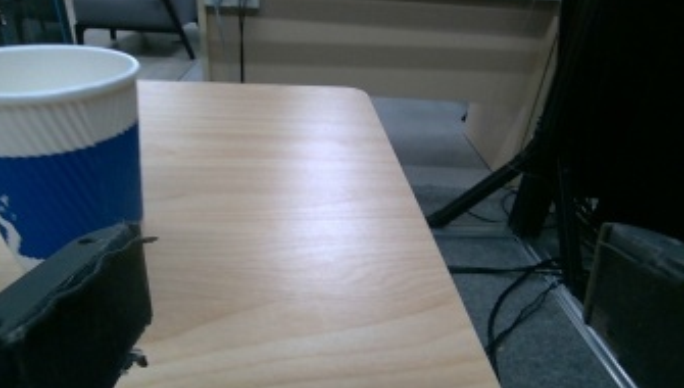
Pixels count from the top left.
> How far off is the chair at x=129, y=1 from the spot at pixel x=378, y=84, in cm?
approximately 219.0 cm
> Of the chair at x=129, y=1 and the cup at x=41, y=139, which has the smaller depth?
the cup
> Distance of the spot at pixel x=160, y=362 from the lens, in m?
approximately 0.166 m
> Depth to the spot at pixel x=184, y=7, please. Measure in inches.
approximately 127.3 in
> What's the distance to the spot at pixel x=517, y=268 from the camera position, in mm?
approximately 1301 mm
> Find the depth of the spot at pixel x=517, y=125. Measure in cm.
approximately 171.1 cm
